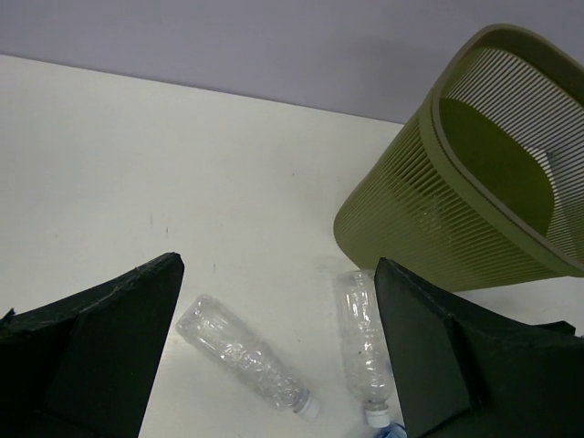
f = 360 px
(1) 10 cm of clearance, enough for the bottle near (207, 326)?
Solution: Yes.
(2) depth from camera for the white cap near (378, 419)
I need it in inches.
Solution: Close to 18.7 in.
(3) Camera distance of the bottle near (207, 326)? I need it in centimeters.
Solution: 48.6 cm from the camera.
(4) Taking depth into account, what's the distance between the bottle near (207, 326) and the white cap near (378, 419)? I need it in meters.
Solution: My estimate is 0.260 m.
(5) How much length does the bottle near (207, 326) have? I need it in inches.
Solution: It measures roughly 8.4 in.
